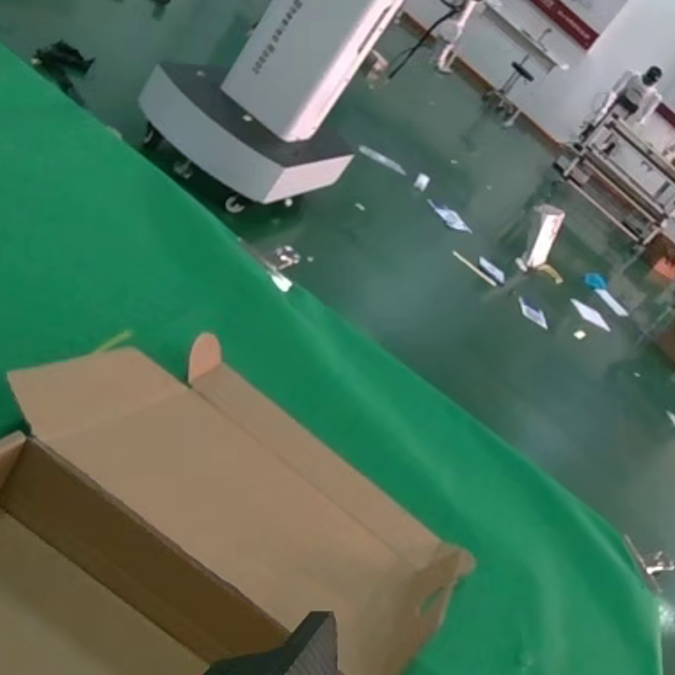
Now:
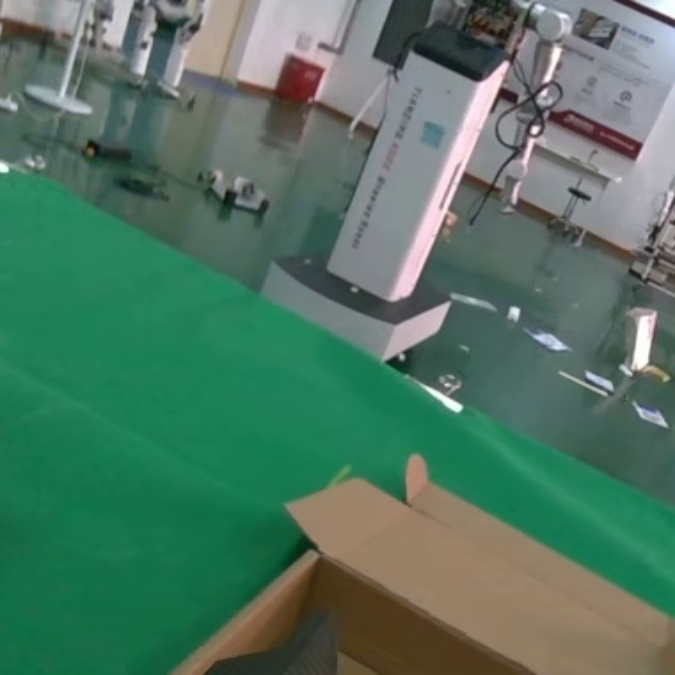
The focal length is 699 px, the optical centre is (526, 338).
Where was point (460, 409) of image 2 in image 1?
[289, 288]
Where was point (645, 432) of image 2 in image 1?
[524, 329]
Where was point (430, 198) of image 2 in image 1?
[348, 38]
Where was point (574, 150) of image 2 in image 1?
[528, 23]
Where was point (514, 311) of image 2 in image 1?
[422, 179]
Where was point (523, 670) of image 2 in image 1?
[234, 592]
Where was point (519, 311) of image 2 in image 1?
[428, 181]
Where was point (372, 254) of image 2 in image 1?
[272, 84]
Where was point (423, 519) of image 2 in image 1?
[200, 404]
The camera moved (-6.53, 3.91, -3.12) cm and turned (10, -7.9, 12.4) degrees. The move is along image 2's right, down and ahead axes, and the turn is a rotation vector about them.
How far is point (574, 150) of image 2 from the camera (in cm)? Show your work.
Same point in image 1: (528, 23)
Lens distortion: small
Without the rotation = (528, 23) rotated by (-10, 7.9, -12.4) degrees = (570, 155)
Parallax in y = 155 − 150 = 5 px, too small to triangulate
Depth by eye ≈ 719.1 cm
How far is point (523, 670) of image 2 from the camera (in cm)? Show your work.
Same point in image 1: (234, 592)
Lens distortion: small
Without the rotation = (234, 592) rotated by (-10, 7.9, -12.4) degrees = (397, 777)
Parallax in x = 397 − 523 = -126 px
Pixels from centre = 397 − 526 = -129 px
Depth = (focal length × move right − pixels from centre × move ahead) / parallax = (699 × (-6.53) − (-129) × (-3.12)) / (-126) = (-4564.47 − 402.48) / (-126) = -4966.95 / (-126) = 39.4 cm
